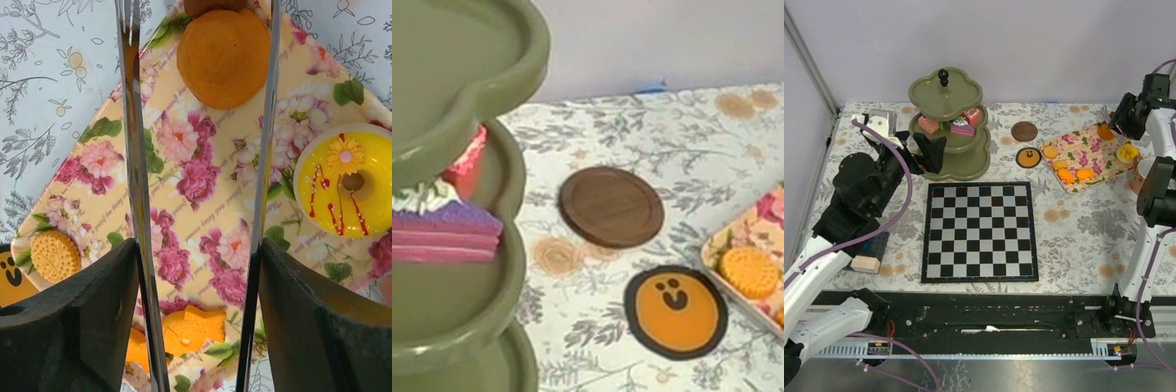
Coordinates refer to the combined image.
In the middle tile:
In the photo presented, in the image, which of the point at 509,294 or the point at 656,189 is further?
the point at 656,189

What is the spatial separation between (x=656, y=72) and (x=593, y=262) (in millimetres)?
249

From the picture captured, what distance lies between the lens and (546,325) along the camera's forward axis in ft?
1.974

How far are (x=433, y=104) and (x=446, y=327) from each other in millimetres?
117

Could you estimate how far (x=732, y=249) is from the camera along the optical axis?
68.2 cm

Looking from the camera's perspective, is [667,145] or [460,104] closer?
[460,104]

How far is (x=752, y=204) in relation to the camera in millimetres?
721

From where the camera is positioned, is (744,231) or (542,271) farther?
(744,231)

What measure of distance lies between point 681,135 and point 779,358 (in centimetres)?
24.8

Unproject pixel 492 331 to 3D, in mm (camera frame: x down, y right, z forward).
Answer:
(69, -49, 419)

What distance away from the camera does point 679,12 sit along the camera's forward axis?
0.773m

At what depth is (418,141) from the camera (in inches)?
13.07

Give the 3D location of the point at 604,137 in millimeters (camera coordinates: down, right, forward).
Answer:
(-54, 14, 764)

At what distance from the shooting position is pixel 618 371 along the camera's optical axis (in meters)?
0.586

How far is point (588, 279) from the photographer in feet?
2.104

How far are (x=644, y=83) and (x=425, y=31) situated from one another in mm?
441

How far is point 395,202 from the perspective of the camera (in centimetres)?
42.8
